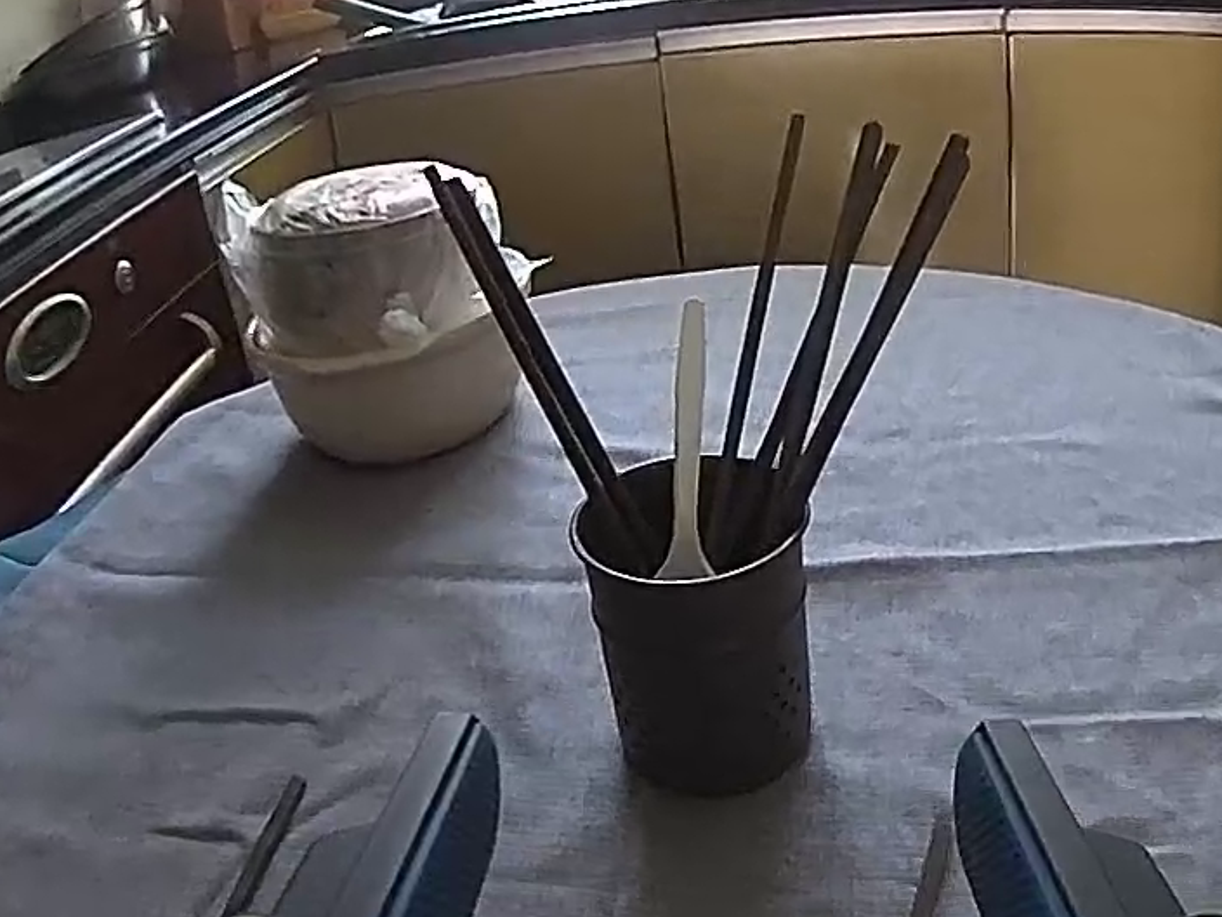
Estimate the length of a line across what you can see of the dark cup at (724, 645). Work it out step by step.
Real size: about 7.0 cm
Endpoints: (603, 651), (806, 641)
Size in pixels = sqrt((806 - 603)^2 + (651 - 641)^2) = 203 px
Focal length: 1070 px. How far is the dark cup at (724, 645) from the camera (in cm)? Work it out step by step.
Depth = focal length * real size / size in pixels = 1070 * 7.0 / 203 = 36.9 cm
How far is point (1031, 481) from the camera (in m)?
0.544
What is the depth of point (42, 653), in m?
0.483
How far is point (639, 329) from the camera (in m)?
0.760
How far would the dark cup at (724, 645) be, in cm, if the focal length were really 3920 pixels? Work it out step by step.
Depth = focal length * real size / size in pixels = 3920 * 7.0 / 203 = 135.2 cm
